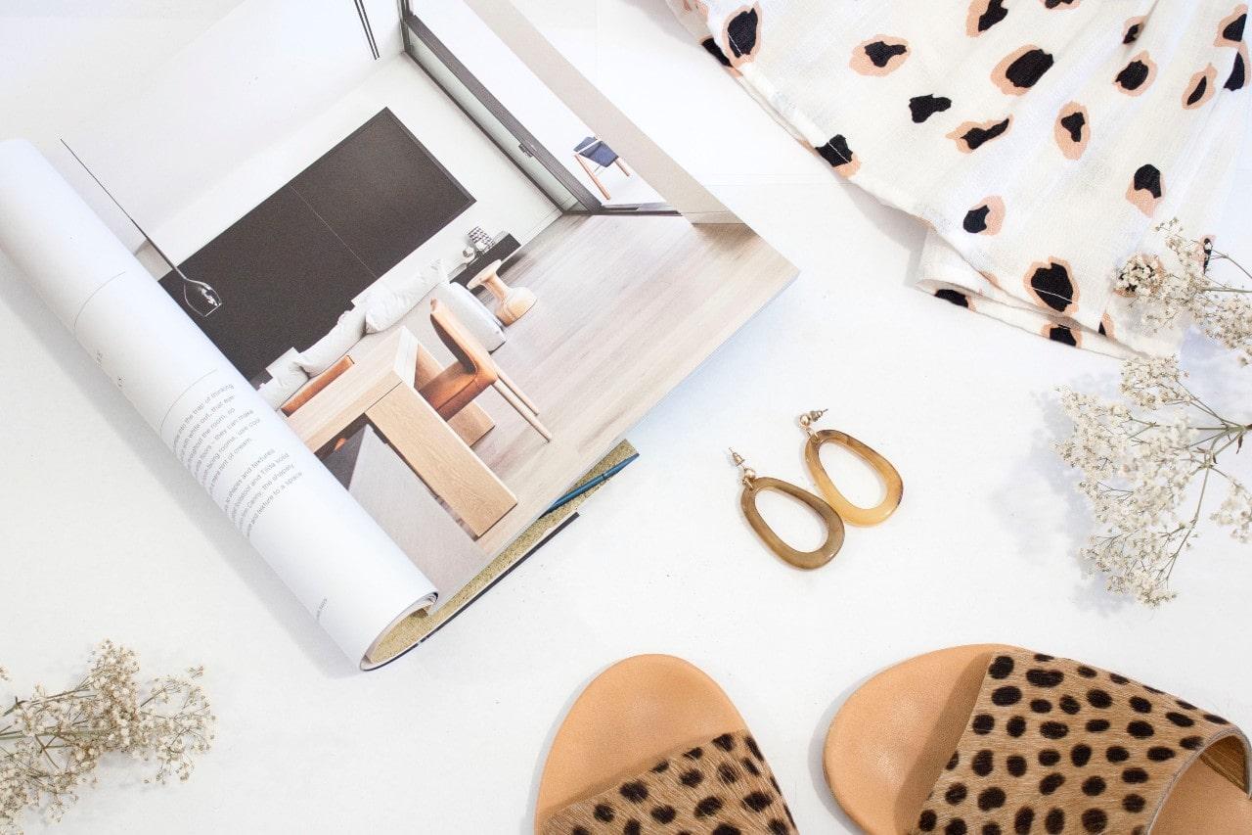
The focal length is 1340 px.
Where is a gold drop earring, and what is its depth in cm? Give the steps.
Position in the image: (799, 495)
Edge pixels: (730, 455), (834, 557)
Span in pixels = sqrt((834 - 730)^2 + (557 - 455)^2) = 146 px
Real span: about 6.1 cm
Distance from the camera = focal length * real span / span in pixels = 1340 * 6.1 / 146 = 56.0 cm
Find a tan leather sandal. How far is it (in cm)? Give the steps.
Position in the image: (657, 762)
Edge pixels: (553, 749), (773, 776)
Span in pixels = sqrt((773 - 553)^2 + (776 - 749)^2) = 222 px
Real span: about 9.0 cm
Distance from the camera = focal length * real span / span in pixels = 1340 * 9.0 / 222 = 54.3 cm
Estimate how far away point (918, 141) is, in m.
0.607
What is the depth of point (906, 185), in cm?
60.0
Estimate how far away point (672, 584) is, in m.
0.565
